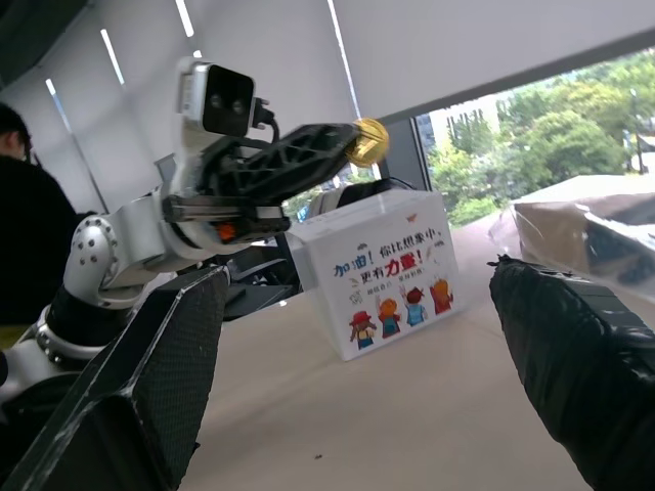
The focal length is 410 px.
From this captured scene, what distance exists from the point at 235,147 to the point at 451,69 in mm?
767

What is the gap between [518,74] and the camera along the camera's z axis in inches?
29.89

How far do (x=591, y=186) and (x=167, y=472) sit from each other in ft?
1.922

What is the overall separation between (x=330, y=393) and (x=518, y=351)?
338 millimetres

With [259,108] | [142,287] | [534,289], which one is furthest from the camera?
[142,287]

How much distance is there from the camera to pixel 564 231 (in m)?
0.455

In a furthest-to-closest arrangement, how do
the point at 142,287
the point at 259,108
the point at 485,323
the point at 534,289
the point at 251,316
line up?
the point at 251,316, the point at 485,323, the point at 142,287, the point at 259,108, the point at 534,289

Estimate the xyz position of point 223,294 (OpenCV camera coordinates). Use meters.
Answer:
(-0.023, 0.011, 0.097)

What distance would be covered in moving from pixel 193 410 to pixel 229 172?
7.67 inches

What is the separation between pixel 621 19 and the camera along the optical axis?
607 mm

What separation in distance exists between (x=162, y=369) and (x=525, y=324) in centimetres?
7.1

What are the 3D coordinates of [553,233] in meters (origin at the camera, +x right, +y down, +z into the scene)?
(0.274, -0.016, 0.471)

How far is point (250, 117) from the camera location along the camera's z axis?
26.0 centimetres

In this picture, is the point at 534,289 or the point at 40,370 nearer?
the point at 534,289

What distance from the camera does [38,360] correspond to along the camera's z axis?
319 mm

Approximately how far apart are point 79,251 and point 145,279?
0.052 m

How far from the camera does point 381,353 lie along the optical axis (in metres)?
0.441

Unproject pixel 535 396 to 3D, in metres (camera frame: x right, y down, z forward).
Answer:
(0.043, 0.030, 0.080)

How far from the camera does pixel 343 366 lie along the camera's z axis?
1.437 feet

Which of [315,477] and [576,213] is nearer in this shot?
[315,477]

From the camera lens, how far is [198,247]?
274 mm

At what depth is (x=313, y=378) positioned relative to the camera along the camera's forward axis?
433 millimetres

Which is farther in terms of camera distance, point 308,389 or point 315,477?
point 308,389
